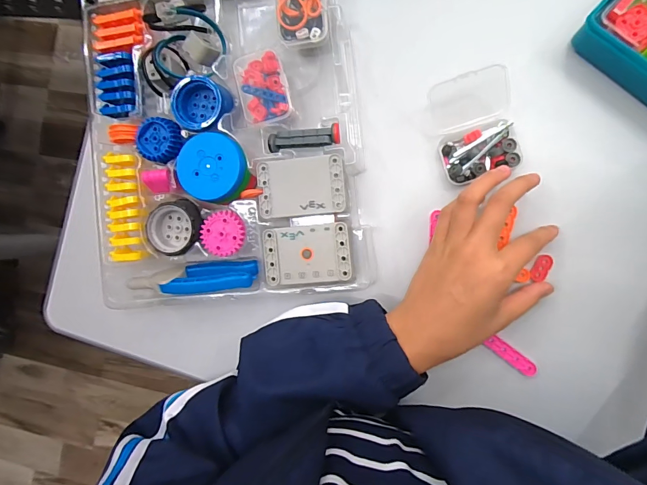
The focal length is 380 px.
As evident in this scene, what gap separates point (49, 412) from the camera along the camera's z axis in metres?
1.150

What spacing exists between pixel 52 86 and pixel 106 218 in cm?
107.6

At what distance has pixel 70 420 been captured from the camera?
1.167 m

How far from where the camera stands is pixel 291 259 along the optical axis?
0.331 metres

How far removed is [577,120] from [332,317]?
273 mm

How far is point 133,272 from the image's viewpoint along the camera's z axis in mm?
391

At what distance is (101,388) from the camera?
3.879 feet

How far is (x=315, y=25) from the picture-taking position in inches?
12.60

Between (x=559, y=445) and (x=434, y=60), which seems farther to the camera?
(x=434, y=60)

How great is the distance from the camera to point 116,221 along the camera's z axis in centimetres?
36.1

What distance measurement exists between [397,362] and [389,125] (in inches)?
8.15

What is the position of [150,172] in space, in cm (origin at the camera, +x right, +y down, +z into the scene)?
(-15.7, -6.6, 35.3)

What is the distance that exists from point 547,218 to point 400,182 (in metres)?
0.132

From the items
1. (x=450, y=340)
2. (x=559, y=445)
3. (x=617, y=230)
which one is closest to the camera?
(x=559, y=445)

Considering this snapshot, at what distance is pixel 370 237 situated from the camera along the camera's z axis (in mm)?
349

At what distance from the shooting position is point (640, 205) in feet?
0.983

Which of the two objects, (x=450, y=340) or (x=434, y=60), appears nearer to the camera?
(x=450, y=340)

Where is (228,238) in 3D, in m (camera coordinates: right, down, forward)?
(-0.083, -0.005, 0.339)

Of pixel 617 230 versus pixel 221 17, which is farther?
pixel 221 17

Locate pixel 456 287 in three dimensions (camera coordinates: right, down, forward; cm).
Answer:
(9.8, 3.2, 27.2)

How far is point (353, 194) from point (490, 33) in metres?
0.191

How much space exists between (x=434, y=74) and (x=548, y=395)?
0.301m

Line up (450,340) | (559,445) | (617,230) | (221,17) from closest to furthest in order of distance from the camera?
(559,445) → (450,340) → (617,230) → (221,17)
